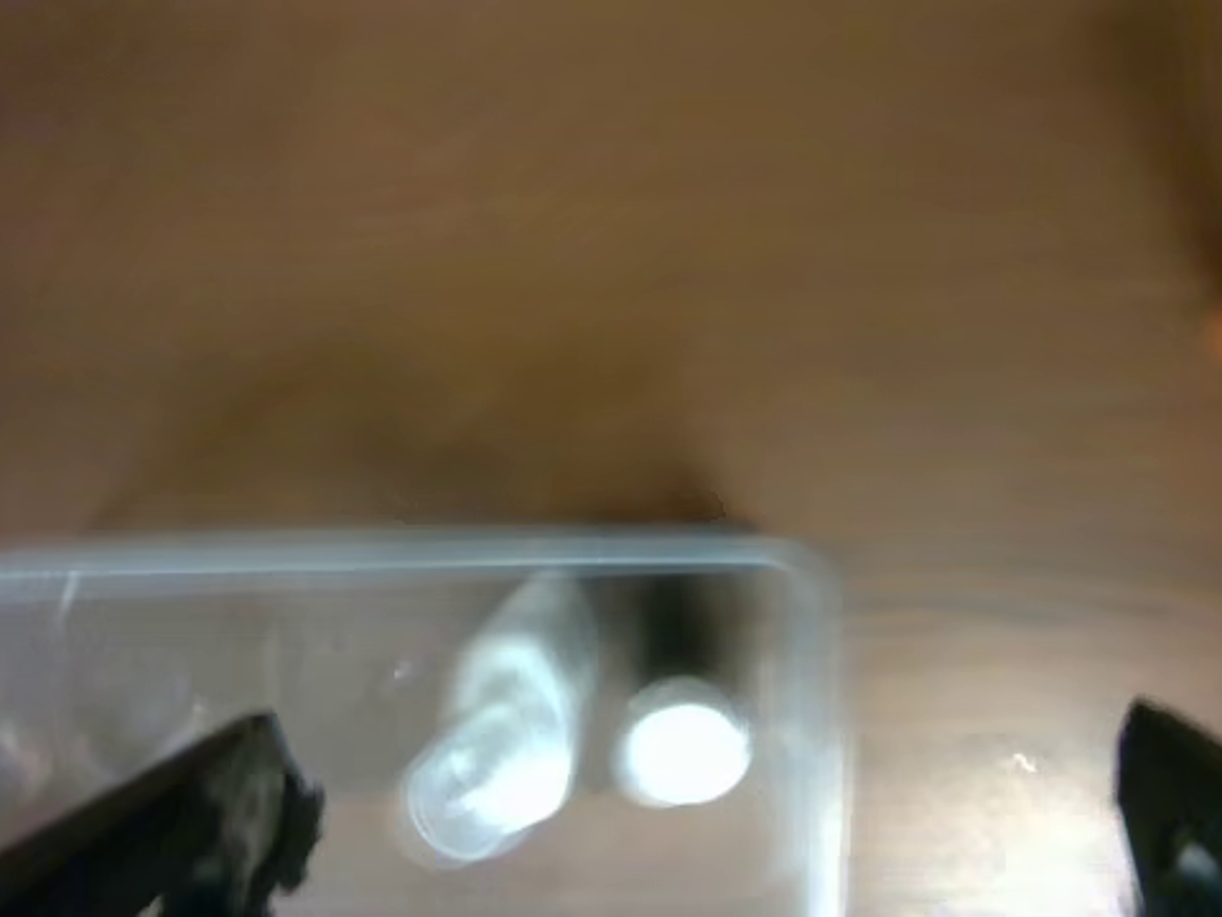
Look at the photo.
the white cap at pixel (683, 755) real width	3.8 centimeters
camera range to the white squeeze bottle	21.5 centimeters
Distance (the white squeeze bottle at pixel (484, 788), the white cap at pixel (683, 755))	5.6 centimeters
